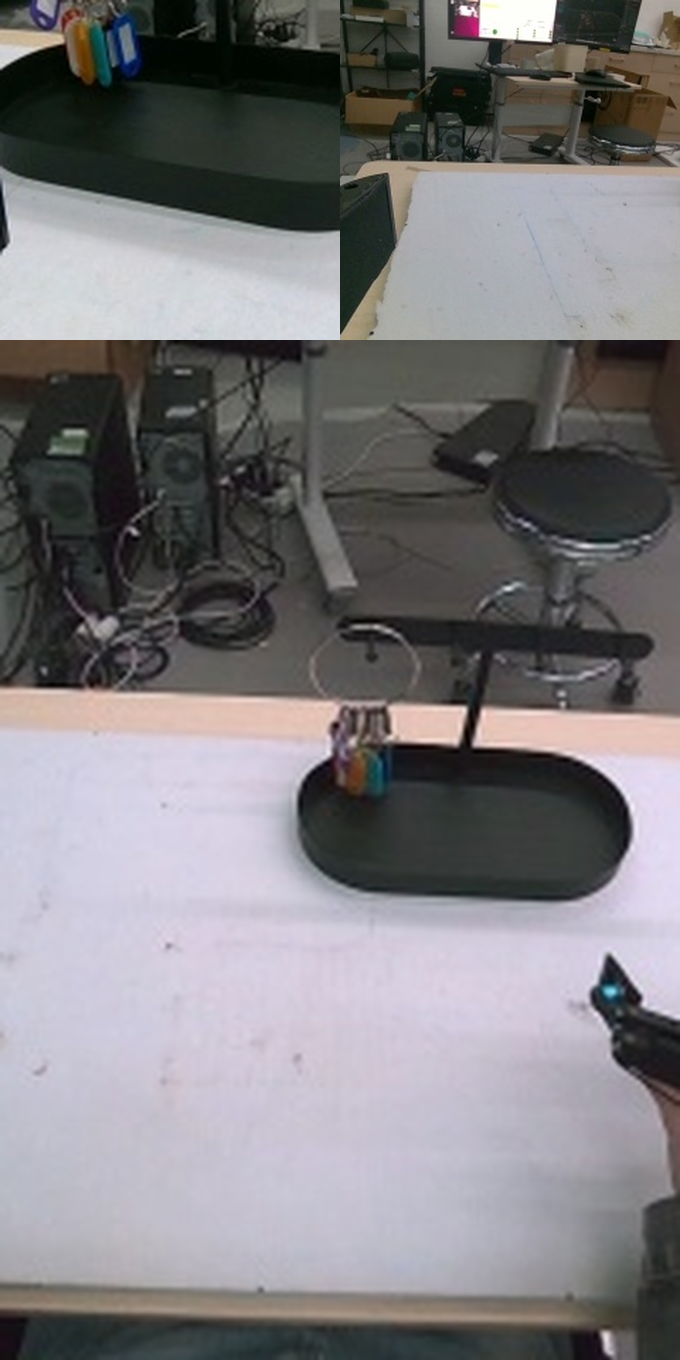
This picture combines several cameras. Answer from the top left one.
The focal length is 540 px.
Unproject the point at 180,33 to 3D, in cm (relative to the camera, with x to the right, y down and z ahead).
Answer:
(3.7, -49.0, 190.1)

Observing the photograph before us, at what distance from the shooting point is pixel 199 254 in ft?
0.867

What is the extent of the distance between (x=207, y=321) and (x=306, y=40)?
181.0cm

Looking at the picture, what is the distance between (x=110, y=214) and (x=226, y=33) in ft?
0.535

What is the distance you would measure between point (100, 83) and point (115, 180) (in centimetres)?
14.7

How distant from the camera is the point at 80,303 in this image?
246mm

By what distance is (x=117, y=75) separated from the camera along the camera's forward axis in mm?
422

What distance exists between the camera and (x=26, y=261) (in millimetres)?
273

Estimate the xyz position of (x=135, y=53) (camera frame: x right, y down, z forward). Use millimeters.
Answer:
(-26, -89, 406)

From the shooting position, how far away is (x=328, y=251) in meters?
0.256

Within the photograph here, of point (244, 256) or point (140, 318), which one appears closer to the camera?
point (140, 318)

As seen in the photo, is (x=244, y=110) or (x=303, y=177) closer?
(x=303, y=177)

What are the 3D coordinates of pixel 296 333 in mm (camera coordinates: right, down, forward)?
(51, 65, 221)

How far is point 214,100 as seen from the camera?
387mm

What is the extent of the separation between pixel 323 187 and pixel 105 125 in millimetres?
172

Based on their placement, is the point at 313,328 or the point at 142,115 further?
the point at 142,115

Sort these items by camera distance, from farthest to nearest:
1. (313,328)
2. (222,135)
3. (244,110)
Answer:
(244,110) > (222,135) > (313,328)

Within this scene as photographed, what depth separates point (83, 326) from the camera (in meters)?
0.236

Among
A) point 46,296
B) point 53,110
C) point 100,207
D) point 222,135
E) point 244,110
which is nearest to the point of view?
point 46,296

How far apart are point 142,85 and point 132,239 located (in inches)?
6.75

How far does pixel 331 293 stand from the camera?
0.235 metres

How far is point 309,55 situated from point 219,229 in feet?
0.528

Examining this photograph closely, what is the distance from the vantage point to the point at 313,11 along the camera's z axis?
5.946 feet
